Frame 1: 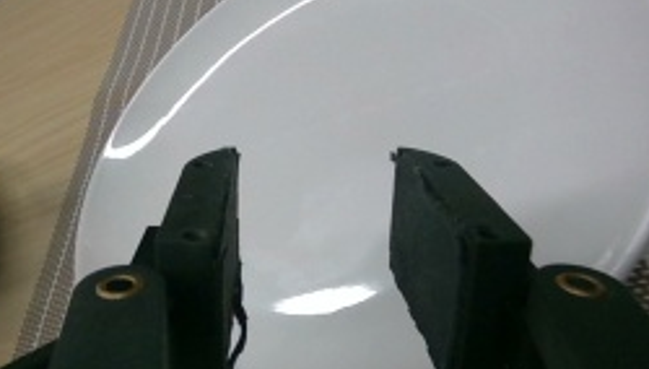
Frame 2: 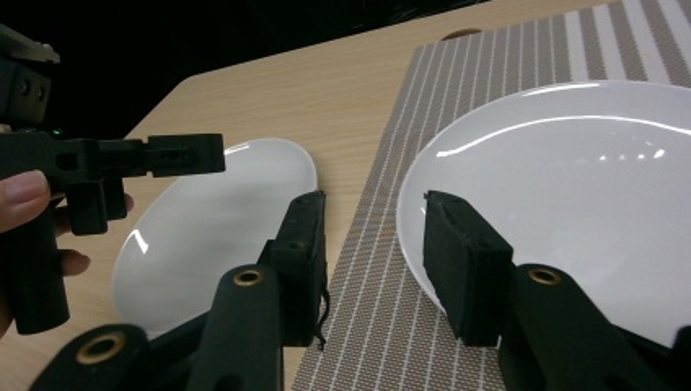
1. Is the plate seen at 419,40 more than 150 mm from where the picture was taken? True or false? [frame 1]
true
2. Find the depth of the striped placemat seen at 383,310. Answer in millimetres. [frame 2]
roughly 212 mm
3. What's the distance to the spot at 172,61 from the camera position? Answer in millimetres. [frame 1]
roughly 249 mm
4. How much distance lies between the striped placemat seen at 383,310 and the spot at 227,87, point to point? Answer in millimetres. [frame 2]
roughly 491 mm
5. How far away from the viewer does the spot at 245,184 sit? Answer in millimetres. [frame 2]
roughly 352 mm
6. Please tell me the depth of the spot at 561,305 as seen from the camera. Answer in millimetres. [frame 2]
roughly 59 mm
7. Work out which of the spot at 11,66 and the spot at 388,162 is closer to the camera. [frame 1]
the spot at 388,162
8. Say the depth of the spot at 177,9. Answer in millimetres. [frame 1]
roughly 314 mm
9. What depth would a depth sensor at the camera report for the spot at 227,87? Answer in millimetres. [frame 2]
roughly 579 mm
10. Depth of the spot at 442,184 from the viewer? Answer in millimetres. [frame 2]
roughly 254 mm
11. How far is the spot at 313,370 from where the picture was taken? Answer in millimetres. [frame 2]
roughly 204 mm
